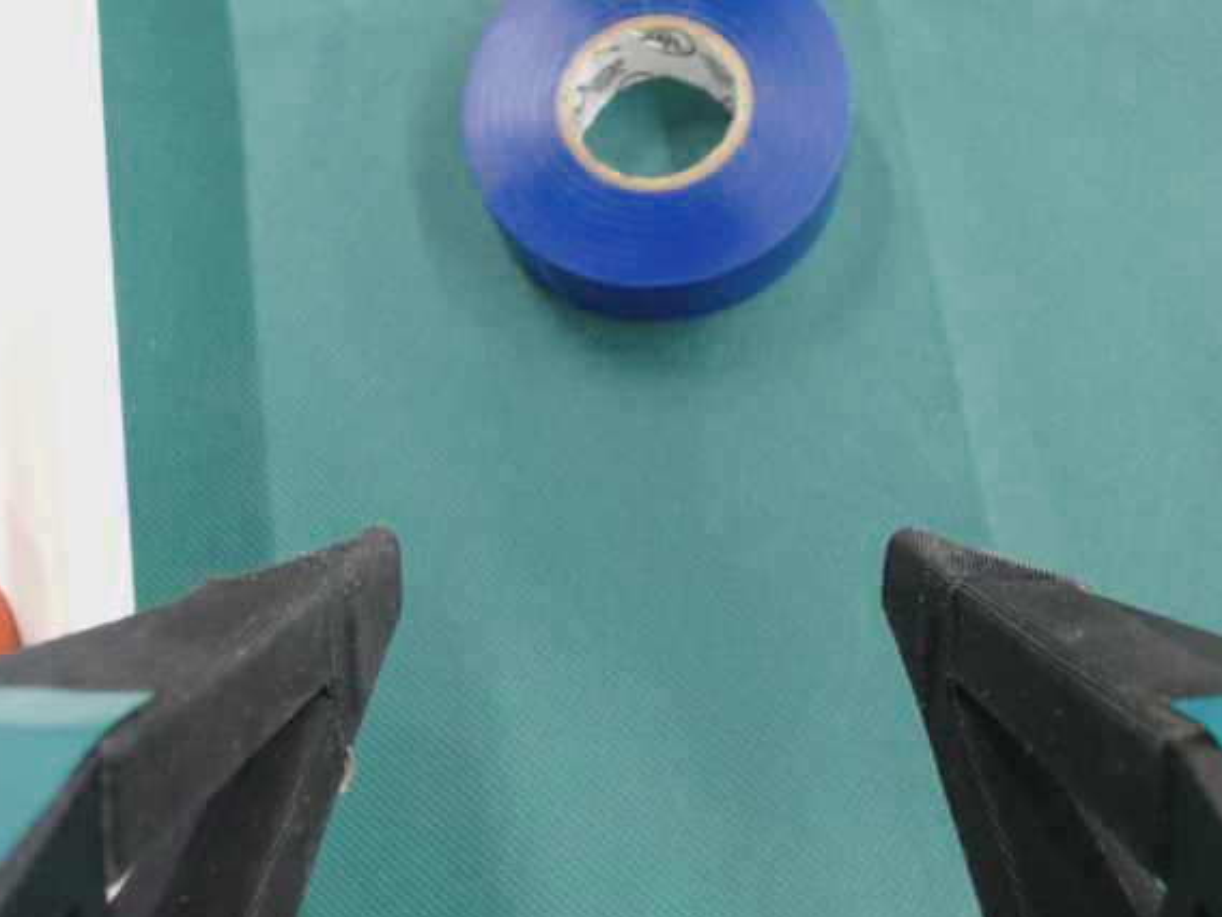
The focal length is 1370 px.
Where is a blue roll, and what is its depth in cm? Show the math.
Pixel: (689, 242)
Endpoints: (470, 159), (844, 159)
Span in the image = 844 - 470 = 374 px
Real span ≈ 6.9 cm
Depth = focal length * real span / span in the image = 1370 * 6.9 / 374 = 25.3 cm
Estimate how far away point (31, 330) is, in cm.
27.1
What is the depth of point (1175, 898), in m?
0.087
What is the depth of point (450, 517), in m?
0.257
